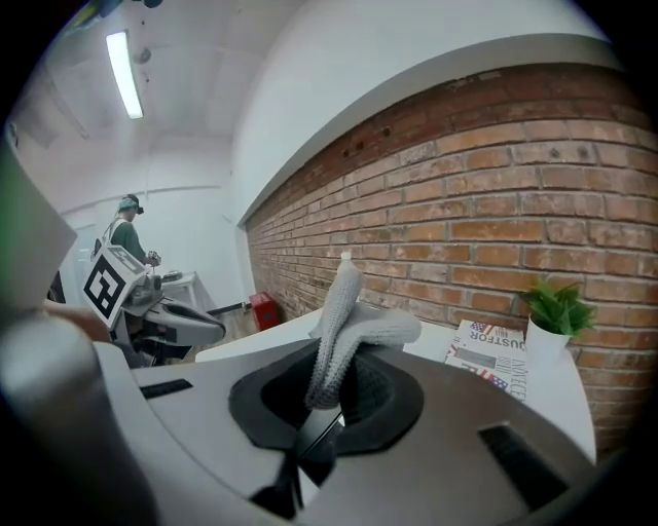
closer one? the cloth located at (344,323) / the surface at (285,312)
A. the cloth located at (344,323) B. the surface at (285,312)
A. the cloth located at (344,323)

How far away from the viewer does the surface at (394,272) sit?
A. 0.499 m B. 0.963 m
A. 0.499 m

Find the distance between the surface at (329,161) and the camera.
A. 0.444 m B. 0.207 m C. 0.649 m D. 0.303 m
C. 0.649 m

